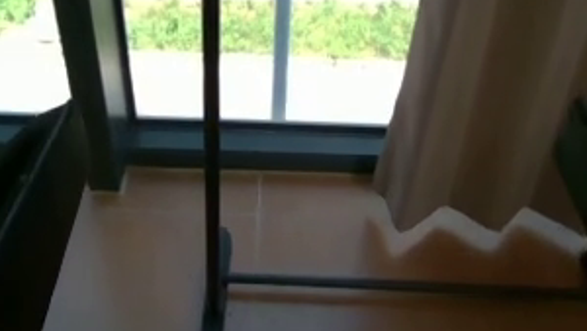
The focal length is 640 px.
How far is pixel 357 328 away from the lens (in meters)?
1.216

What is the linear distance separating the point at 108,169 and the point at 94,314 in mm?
295

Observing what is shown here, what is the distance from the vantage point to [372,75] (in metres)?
1.367

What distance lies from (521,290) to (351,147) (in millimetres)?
466

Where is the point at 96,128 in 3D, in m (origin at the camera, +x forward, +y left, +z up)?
(1.241, 0.383, 0.074)

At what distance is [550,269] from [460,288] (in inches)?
8.13

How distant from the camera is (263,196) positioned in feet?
4.718

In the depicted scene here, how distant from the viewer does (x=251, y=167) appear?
4.871 ft

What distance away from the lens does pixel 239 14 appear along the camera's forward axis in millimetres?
1293

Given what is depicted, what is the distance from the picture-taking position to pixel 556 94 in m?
1.099

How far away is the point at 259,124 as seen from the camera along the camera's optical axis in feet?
4.736

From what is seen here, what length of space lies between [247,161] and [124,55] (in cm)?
35.5

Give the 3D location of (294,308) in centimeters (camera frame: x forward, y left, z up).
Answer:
(122.8, -0.2, -27.0)

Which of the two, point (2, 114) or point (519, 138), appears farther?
point (2, 114)

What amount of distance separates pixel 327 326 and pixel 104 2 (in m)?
0.736

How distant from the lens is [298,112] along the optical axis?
4.662 feet

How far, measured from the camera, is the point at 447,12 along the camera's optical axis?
1011 millimetres

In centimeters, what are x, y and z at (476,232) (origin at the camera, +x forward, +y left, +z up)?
(137.8, -39.1, -14.0)

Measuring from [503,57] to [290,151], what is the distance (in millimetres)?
518
